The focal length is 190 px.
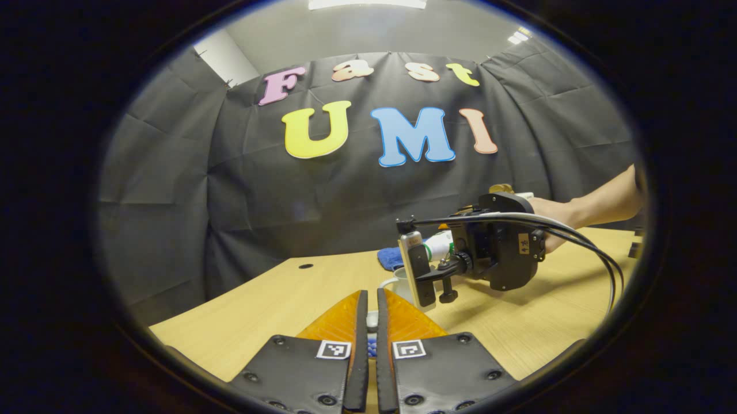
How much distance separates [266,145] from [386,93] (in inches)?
25.02

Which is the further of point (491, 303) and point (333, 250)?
point (333, 250)

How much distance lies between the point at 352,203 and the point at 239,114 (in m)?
0.893

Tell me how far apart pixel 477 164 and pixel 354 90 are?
0.728 m

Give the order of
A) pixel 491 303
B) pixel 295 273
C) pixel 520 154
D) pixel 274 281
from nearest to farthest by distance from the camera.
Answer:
pixel 491 303
pixel 274 281
pixel 295 273
pixel 520 154

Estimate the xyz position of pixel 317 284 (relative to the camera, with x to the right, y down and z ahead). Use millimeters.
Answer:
(-150, 231, 460)

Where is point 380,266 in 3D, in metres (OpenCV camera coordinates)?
(0.027, 0.199, 0.560)

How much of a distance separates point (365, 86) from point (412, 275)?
0.964 meters

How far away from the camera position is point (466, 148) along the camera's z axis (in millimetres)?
760

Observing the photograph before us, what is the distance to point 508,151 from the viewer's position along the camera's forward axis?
76.3 cm

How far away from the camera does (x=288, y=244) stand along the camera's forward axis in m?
0.769

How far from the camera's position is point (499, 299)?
0.753ft

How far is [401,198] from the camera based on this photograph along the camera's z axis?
764mm

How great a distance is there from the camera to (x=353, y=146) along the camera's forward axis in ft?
2.410

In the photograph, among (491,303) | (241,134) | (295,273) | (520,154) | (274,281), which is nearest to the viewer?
(491,303)

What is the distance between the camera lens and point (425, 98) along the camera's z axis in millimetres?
741

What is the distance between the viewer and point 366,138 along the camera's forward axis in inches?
28.97

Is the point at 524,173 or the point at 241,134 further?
the point at 524,173

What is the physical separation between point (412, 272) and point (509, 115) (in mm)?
1245

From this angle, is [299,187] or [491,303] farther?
[299,187]

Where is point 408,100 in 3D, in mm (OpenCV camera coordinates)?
(175, -604, 739)

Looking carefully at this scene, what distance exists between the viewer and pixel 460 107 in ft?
2.461

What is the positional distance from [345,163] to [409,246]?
630 mm
